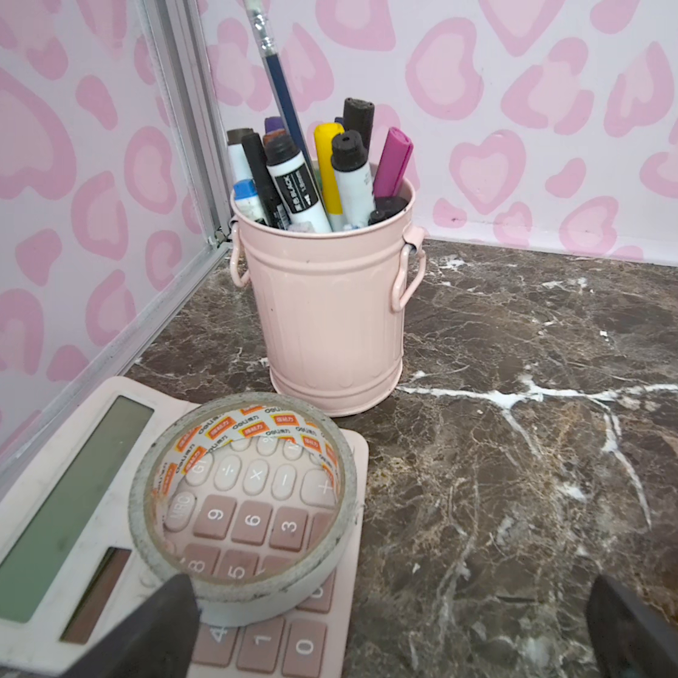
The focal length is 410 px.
Relative to the gripper, how far over to the left or right is the tape roll located at 247,601? I need it in centimetres.
5.0 cm left, approximately.

Advance the TCP 1 cm along its approach direction: would it remain short of the tape roll located at 247,601?
yes

You're trying to reach the calculator located at 239,517. Move left or right?
For the calculator located at 239,517, it's left.

tcp to the calculator located at 239,517 along the approach axis, how far
I need it in centimetres.
7.4 cm forward.

up or down, end-effector frame, gripper line to the tape roll located at 247,601, how far
I need it in centimetres.
Just 4.6 cm down.

